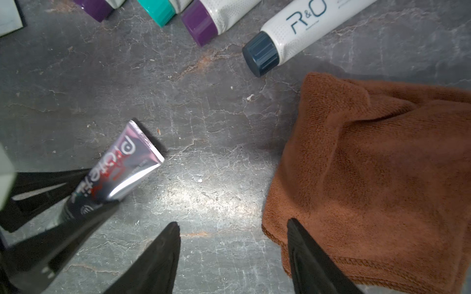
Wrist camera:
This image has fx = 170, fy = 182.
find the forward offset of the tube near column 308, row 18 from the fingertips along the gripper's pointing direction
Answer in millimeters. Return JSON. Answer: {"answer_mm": 83}
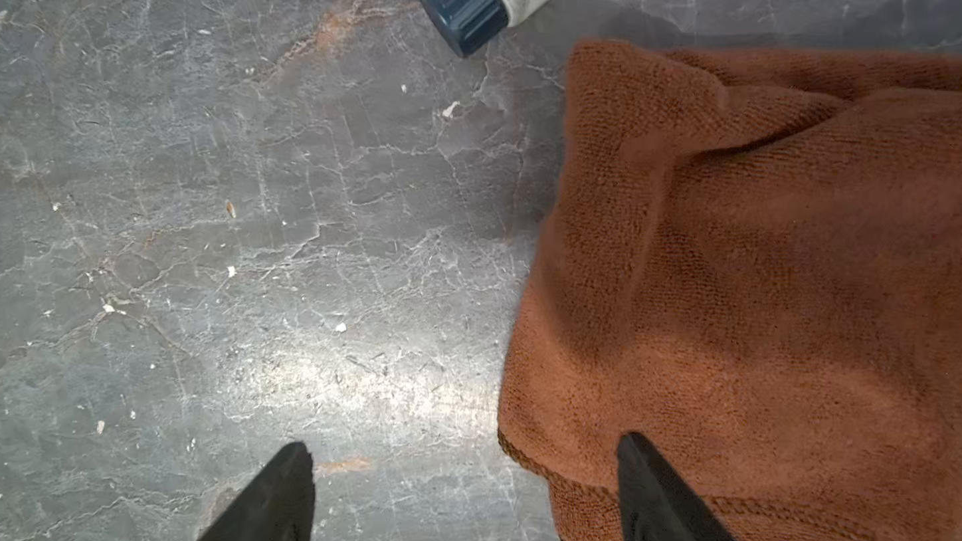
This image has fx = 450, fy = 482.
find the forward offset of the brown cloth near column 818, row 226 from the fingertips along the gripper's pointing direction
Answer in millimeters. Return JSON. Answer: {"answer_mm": 57}
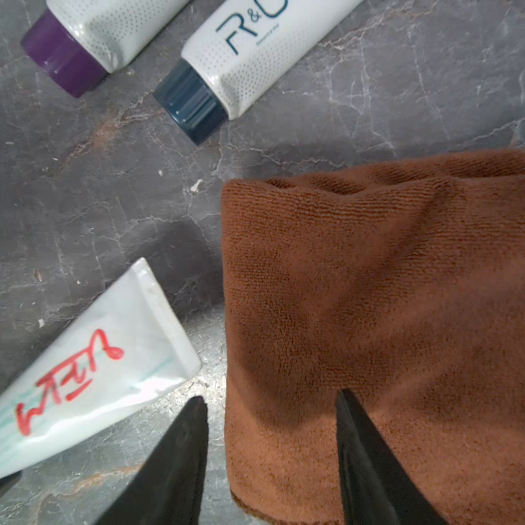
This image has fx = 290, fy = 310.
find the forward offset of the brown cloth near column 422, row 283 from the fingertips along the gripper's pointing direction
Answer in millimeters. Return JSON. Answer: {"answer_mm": 35}
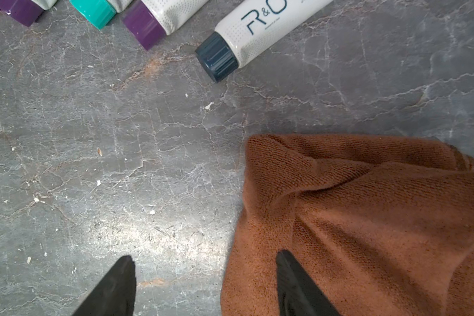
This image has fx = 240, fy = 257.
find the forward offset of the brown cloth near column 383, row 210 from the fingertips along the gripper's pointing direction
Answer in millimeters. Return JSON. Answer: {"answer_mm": 48}
